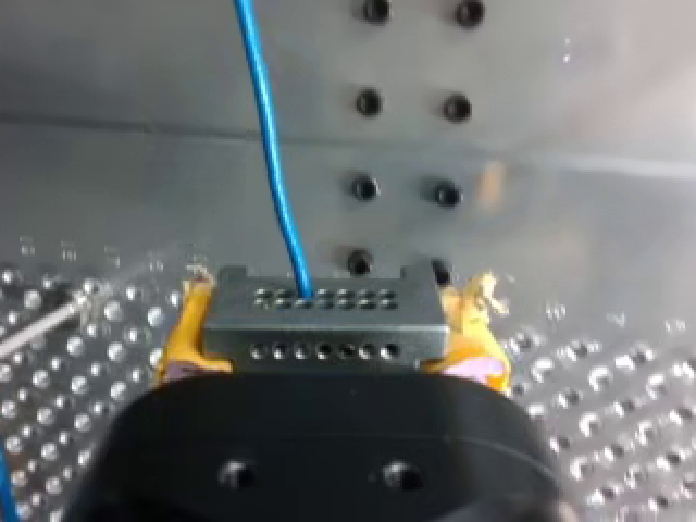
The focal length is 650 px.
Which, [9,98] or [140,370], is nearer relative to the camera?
[9,98]

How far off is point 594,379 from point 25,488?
27.7 centimetres

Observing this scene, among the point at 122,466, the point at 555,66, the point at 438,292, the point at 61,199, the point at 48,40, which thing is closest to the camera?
the point at 122,466

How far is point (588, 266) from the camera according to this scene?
0.776 feet

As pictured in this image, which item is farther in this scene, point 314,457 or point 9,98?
point 9,98

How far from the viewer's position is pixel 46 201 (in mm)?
272

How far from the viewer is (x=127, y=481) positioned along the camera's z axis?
7.0 centimetres

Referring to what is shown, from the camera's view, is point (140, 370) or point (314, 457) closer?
point (314, 457)

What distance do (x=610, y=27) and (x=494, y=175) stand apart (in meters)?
0.058

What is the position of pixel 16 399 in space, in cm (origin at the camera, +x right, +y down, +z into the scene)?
(-16.0, 6.7, 30.8)

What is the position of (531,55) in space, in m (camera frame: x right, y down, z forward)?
(0.061, -0.068, 0.219)

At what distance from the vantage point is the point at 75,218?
0.272 m

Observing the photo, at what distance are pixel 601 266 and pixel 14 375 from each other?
26.3 cm

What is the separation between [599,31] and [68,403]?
272mm

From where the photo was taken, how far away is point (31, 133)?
26.4cm

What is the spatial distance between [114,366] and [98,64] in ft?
0.430

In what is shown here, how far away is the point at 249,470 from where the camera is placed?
0.238 feet

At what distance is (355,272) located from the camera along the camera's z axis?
0.822ft

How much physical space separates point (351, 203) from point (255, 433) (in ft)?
0.575

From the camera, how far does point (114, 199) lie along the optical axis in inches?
10.45

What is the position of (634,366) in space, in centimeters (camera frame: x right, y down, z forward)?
(10.5, 3.9, 24.4)

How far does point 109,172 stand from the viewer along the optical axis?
0.860 ft

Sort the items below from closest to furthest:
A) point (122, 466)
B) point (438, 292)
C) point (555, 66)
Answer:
point (122, 466), point (438, 292), point (555, 66)
